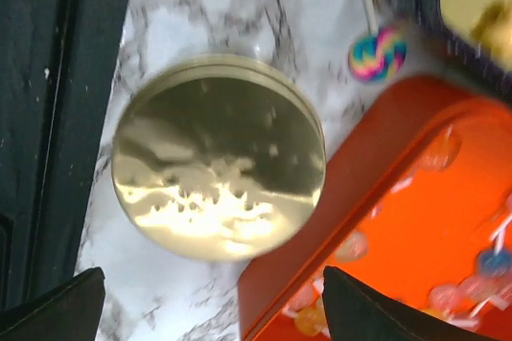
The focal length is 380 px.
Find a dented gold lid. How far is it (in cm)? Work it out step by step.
Location: (220, 151)
Edge pixels: (113, 157), (324, 157)
Size in the image = 324 - 113 = 211 px
Real size ≈ 7.8 cm
Distance from the camera = focal length * real size / size in the image = 380 * 7.8 / 211 = 14.0 cm
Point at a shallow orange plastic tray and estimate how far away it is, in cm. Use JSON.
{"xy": [429, 233], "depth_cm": 24.1}
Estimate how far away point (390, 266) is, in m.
0.256
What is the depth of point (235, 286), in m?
0.270
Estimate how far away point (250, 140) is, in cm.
13.5
